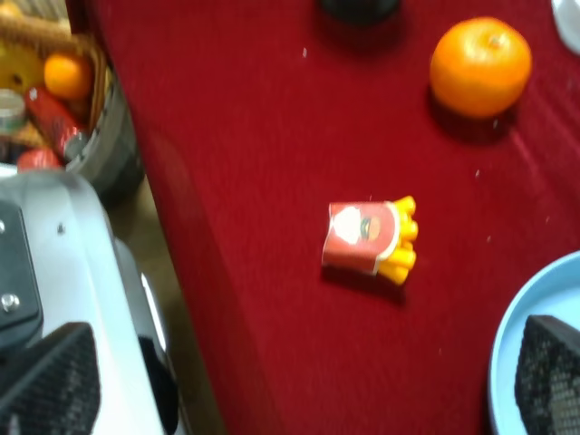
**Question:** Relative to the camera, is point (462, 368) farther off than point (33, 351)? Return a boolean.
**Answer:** true

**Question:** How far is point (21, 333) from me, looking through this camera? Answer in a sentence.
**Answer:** The depth is 30.3 centimeters.

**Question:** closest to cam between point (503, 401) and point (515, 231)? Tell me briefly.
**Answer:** Point (503, 401), it seems.

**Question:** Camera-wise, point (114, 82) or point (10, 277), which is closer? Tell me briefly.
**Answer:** Going with point (10, 277).

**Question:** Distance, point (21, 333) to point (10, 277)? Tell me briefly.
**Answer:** 3.1 centimeters or so.

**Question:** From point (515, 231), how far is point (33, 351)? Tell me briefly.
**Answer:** roughly 37.0 centimeters

